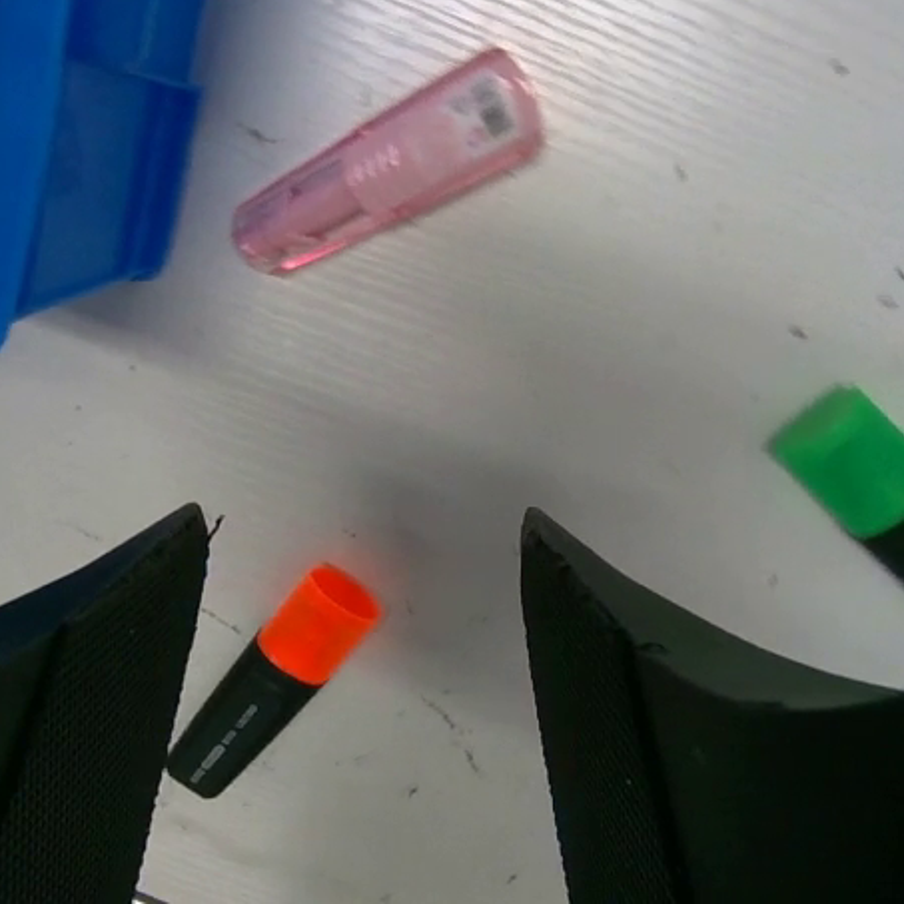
In this wrist-cam shot, is the pale pink tube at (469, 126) on the left or the right side of the fingers?
Answer: I'd say right.
Please estimate how far the pale pink tube lies ahead of the gripper tips along its pointing axis.
Answer: The pale pink tube is 0.093 metres ahead.
